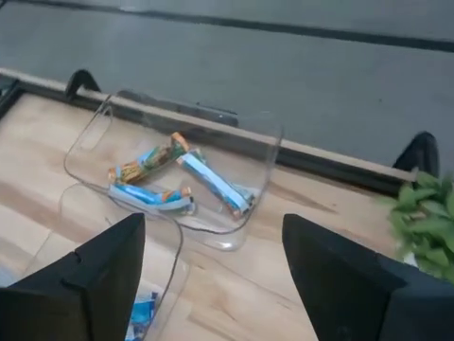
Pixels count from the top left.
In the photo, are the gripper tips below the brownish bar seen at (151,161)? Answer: Yes.
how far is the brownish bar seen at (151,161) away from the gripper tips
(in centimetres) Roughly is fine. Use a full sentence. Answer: From the end effector fingertips to the brownish bar seen at (151,161) it is 37 cm.
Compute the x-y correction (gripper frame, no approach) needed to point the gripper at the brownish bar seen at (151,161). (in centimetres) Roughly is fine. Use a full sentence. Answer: To line the gripper up with the brownish bar seen at (151,161) in its own frame, it should move 6 cm left and 10 cm down.
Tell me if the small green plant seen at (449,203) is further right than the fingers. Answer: Yes.
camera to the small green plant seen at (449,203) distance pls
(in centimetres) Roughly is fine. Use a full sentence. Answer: Relative to the camera, the small green plant seen at (449,203) sits at a depth of 27 cm.
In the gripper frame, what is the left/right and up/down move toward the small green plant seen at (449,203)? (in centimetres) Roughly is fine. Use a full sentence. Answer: To line the gripper up with the small green plant seen at (449,203) in its own frame, it should move 23 cm right and 7 cm down.
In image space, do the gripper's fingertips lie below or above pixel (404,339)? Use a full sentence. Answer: The gripper's fingertips appear above pixel (404,339) in the picture.
